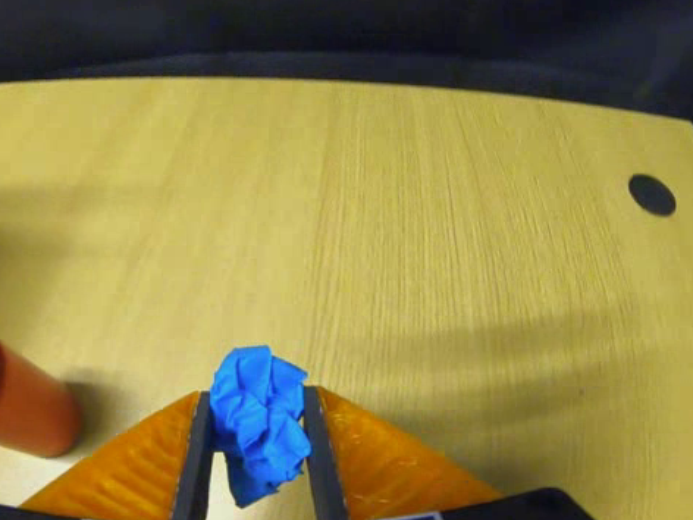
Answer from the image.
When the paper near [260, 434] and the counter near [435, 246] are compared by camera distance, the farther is the counter.
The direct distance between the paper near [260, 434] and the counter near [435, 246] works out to 8.8 inches.
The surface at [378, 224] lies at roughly 12.9 inches from the camera.
